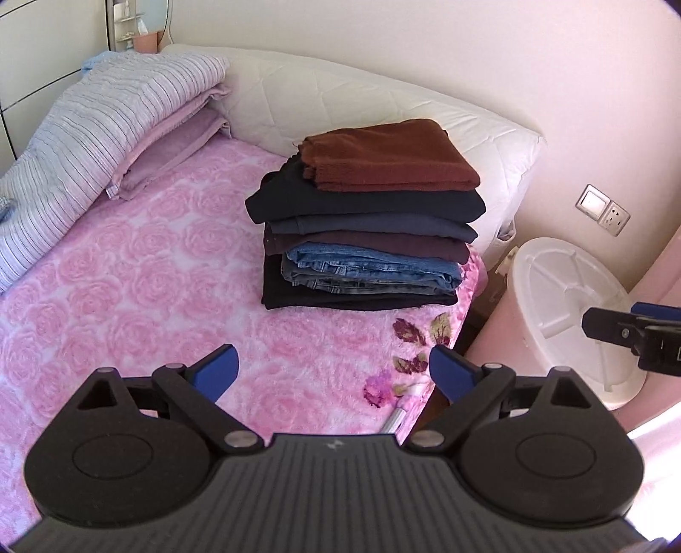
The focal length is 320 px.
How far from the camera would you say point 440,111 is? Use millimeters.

719 mm.

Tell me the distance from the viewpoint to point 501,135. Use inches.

27.1 in or so.

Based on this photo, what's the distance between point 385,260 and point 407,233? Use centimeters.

Best guess: 6.3 cm.

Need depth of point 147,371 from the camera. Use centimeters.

About 47.1 cm.

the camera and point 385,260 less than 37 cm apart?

no

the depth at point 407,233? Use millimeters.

Roughly 541 mm.

